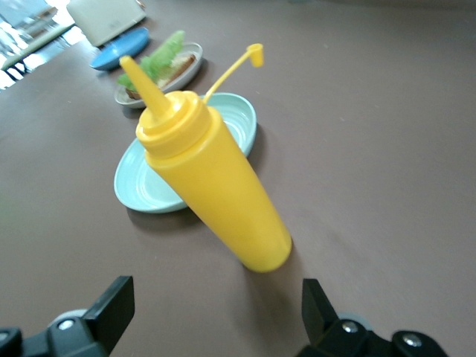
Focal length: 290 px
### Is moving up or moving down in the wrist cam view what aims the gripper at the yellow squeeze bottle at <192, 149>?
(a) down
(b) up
(b) up

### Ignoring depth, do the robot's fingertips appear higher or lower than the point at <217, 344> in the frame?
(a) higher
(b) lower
(a) higher

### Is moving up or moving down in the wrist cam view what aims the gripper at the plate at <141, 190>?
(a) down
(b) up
(b) up

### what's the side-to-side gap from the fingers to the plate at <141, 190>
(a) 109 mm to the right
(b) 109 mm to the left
(b) 109 mm to the left

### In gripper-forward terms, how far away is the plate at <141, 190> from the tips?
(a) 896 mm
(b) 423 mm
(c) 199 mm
(c) 199 mm

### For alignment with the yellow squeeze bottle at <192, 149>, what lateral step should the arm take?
12 mm to the left

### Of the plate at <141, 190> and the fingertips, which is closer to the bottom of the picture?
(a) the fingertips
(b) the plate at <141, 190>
(a) the fingertips

